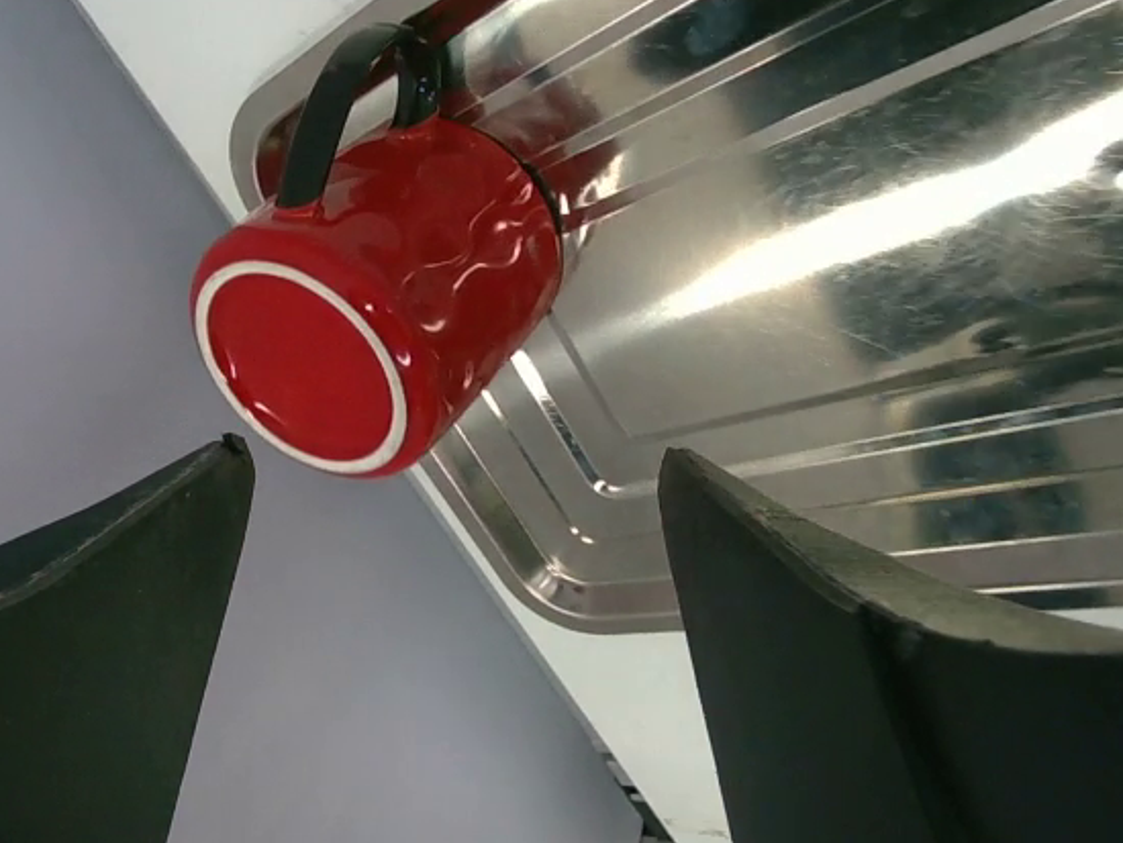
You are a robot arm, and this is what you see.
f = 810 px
> Relative to the red mug, is the camera's pointing error a rightward one?
yes
> Between the steel tray at (850, 178) and the image centre, which has the smaller pixel x-coordinate, the centre or the object?
the centre
